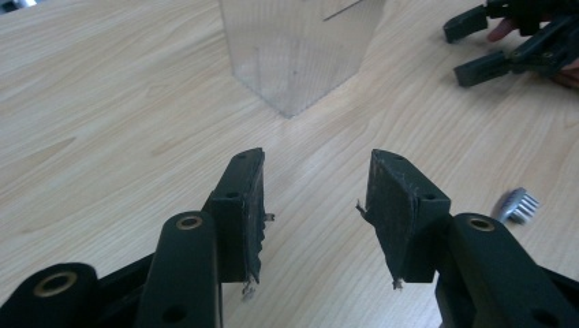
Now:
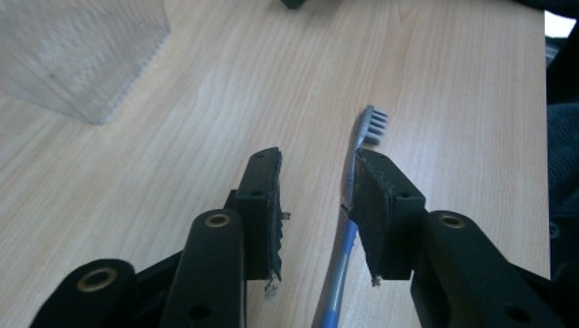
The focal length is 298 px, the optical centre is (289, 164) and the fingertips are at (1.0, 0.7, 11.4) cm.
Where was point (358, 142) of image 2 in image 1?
[503, 215]
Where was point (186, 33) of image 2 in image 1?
[370, 77]
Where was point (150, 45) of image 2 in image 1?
[341, 76]
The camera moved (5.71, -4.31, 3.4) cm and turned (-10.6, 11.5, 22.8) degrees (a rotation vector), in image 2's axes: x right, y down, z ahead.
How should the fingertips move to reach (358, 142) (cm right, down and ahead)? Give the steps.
Same point in image 1: (503, 215)
Lens distortion: small
Without the rotation = (503, 215) rotated by (10.6, -11.5, -22.8) degrees = (418, 91)
Shift in x = 418 - 358 = 60 px
Pixels from centre = 418 - 289 = 129 px
Depth = (focal length * move right - pixels from centre * move ahead) / shift = (298 * 5.71 - 129 * 3.4) / 60 = (1701.58 - 438.6) / 60 = 1262.98 / 60 = 21.0 cm
Right of the camera = (x - centre x) * depth / focal length = (358 - 289) * 21.0 / 298 = 4.9 cm
Down from the camera = (y - centre y) * depth / focal length = (142 - 164) * 21.0 / 298 = -1.6 cm
From the fingertips = (right, down, depth) - fingertips = (4.9, -1.6, 21.0) - (1.0, 0.7, 11.4) = (3.9, -2.3, 9.6) cm
Between the fingers? no
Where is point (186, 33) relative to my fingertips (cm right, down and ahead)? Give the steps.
Same point in image 1: (370, 77)
Lens distortion: small
Without the rotation = (370, 77) rotated by (10.6, -11.5, -22.8) degrees = (260, 2)
Shift in x = 260 - 186 = 74 px
Pixels from centre = 260 - 289 = -29 px
Depth = (focal length * move right - pixels from centre * move ahead) / shift = (298 * 5.71 - (-29) * 3.4) / 74 = (1701.58 - (-98.6)) / 74 = 1800.18 / 74 = 24.3 cm
Right of the camera ~ -8.5 cm
Down from the camera ~ -10.8 cm
From the fingertips = (right, down, depth) - fingertips = (-8.5, -10.8, 24.3) - (1.0, 0.7, 11.4) = (-9.5, -11.5, 12.9) cm
Between the fingers? no
